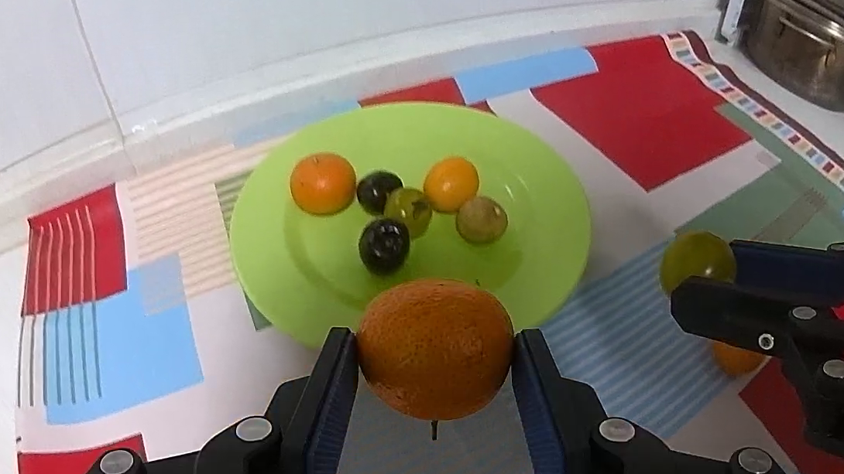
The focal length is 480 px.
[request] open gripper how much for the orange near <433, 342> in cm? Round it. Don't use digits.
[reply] four centimetres
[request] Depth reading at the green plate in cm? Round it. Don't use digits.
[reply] twenty-six centimetres
